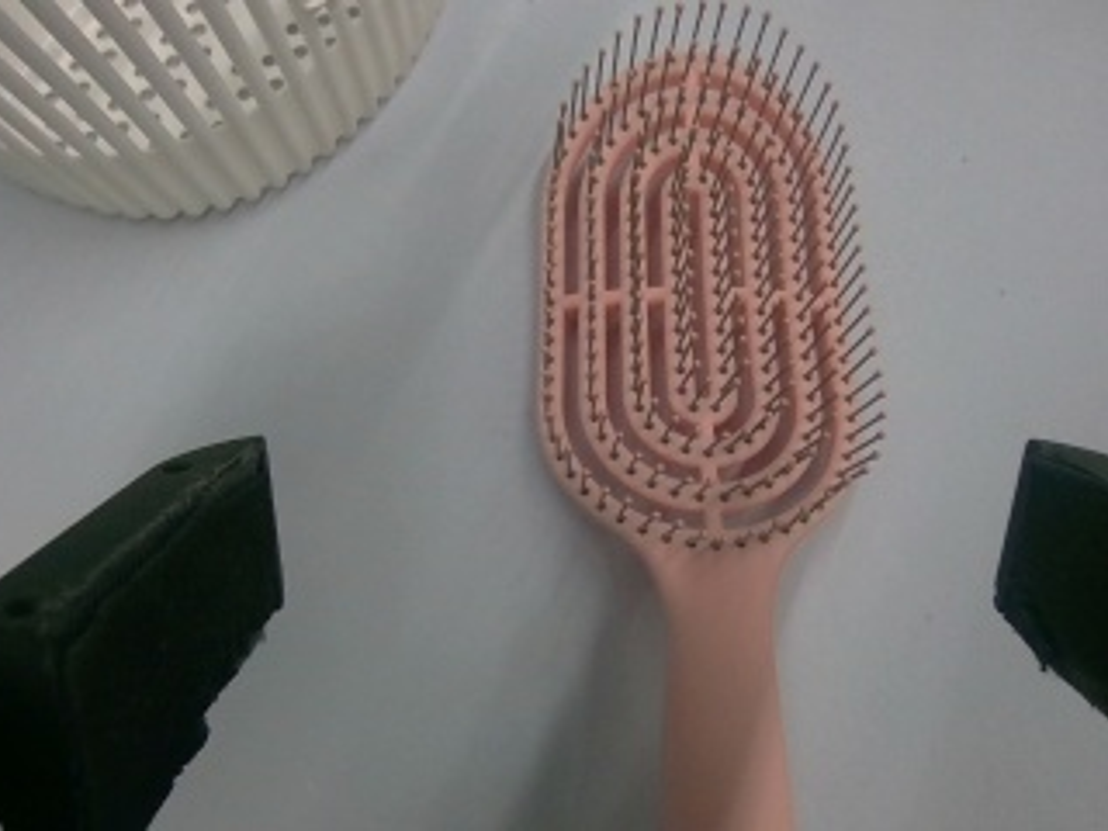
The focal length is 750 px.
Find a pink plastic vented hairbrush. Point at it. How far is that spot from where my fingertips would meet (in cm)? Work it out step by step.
Where the fingertips would meet: at (639, 459), depth ~ 11.2 cm
Pink plastic vented hairbrush: at (711, 396), depth ~ 16.2 cm
Forward = object depth - fingertip depth = 16.2 - 11.2 = 5.0 cm
Right of the fingertips ~ 2.0 cm
Down from the fingertips ~ -1.1 cm
Distance = sqrt(forward**2 + right**2 + down**2) = sqrt(5.0**2 + 2.0**2 + (-1.1)**2) = 5.5 cm
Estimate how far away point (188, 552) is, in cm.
7.1
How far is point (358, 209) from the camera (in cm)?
19.6
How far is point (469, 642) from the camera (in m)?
0.163
